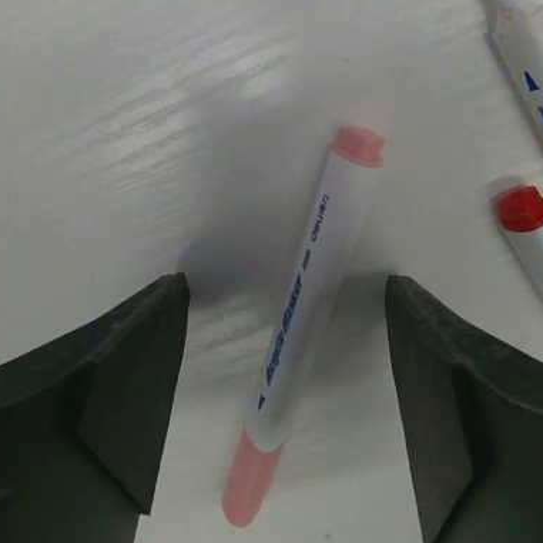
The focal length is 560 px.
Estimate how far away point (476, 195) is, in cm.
14.0
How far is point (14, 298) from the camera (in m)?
0.154
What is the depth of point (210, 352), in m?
0.158
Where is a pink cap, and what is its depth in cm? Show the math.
Pixel: (251, 475)
Endpoints: (229, 475), (269, 488)
Span in the image = sqrt((269 - 229)^2 + (488 - 475)^2) = 42 px
Physical span: about 1.3 cm
Depth = focal length * physical span / span in the image = 560 * 1.3 / 42 = 17.3 cm
